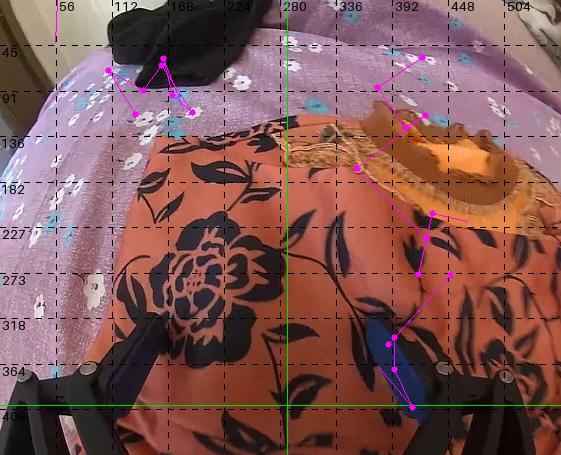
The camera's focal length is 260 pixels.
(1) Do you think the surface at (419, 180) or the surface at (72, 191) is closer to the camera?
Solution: the surface at (419, 180)
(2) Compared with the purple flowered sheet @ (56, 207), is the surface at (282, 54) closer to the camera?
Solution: no
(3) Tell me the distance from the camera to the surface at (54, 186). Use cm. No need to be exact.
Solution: 20 cm
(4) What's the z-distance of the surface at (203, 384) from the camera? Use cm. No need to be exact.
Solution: 9 cm
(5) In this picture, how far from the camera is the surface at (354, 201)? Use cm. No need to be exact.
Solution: 13 cm
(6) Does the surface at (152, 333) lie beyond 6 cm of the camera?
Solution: yes
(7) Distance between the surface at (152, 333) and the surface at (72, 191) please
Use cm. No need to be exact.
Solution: 20 cm
